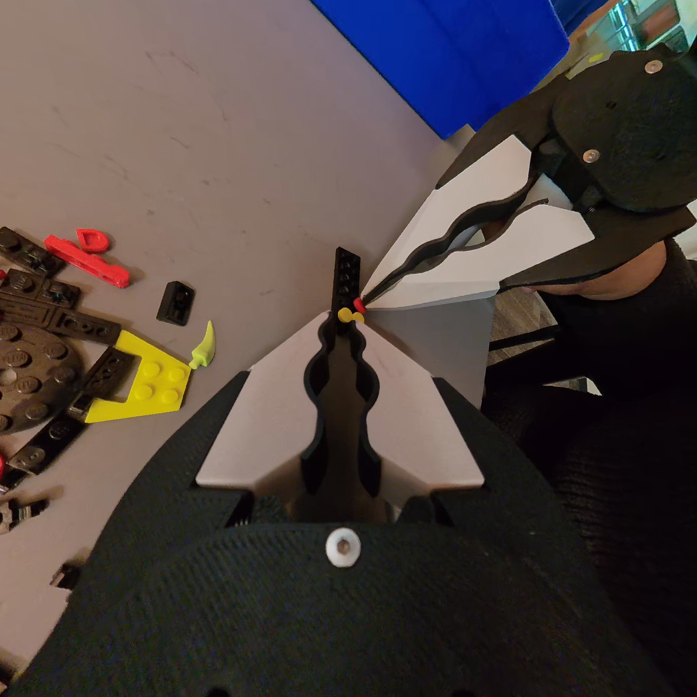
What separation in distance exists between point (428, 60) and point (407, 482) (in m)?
0.303

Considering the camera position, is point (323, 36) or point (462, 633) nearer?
point (462, 633)

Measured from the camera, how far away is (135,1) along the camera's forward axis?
5.16 inches

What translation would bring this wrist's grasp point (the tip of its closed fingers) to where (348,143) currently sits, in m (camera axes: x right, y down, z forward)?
(0.000, -0.125, 0.046)

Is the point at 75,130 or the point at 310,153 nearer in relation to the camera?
the point at 75,130

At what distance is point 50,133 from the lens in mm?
103

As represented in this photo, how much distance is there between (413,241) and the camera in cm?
14.3

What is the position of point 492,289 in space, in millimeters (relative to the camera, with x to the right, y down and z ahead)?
(65, -27, 133)

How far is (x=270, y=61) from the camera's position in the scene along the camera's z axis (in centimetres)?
17.3

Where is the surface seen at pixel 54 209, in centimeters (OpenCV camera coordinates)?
(-10.0, -4.7, 9.9)

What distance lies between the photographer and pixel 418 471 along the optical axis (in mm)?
67

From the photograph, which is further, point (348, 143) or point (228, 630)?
point (348, 143)

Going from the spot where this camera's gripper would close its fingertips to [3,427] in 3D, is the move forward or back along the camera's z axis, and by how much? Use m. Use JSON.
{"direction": "back", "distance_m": 0.074}

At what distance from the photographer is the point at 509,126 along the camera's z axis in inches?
5.37

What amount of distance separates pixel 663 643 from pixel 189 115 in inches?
11.97

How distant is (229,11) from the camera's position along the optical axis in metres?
0.162

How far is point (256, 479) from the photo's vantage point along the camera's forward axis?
0.064m

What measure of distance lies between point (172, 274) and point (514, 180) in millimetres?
154

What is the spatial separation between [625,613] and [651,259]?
202 mm

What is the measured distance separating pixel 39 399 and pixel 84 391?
0.41 inches

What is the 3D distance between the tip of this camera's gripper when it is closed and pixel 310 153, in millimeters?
108

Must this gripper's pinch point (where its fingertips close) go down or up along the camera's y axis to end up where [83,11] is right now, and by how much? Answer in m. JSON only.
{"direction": "up", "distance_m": 0.121}

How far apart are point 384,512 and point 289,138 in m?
0.214

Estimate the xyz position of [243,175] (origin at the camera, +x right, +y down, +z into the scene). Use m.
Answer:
(-0.052, -0.086, 0.145)

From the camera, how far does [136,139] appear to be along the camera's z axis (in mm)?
119

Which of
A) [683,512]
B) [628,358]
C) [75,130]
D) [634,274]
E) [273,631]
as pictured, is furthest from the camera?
[628,358]

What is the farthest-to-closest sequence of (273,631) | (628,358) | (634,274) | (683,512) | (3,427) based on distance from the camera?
1. (628,358)
2. (634,274)
3. (683,512)
4. (3,427)
5. (273,631)
